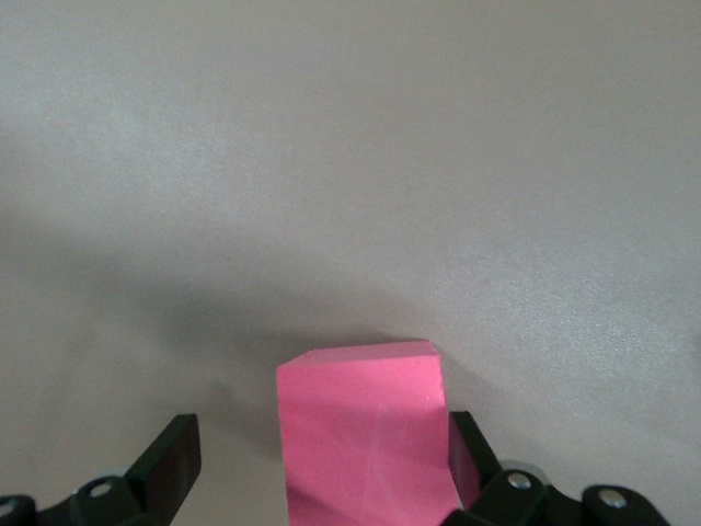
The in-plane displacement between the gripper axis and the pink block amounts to 0.015 m right and 0.008 m up.
